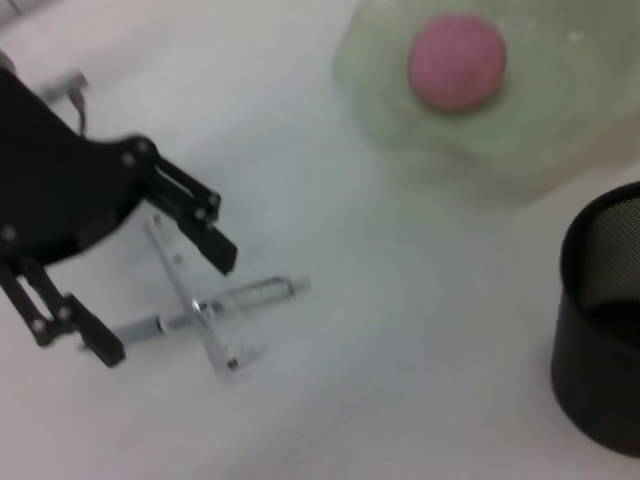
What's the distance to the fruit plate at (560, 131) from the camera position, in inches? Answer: I'd say 15.4 inches.
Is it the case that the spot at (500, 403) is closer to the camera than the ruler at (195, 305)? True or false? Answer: True.
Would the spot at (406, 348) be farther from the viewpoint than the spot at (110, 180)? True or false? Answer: True.
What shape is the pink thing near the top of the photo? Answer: It is roundish, like a slightly oval ball.
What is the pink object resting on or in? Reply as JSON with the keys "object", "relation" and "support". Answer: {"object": "pink object", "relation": "in", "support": "pale green dish"}
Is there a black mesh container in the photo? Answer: Yes, there is a black mesh container at the right edge.
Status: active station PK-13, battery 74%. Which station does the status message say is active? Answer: The active station is PK-13.
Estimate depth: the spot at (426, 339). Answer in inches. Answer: Maybe 13.1 inches.
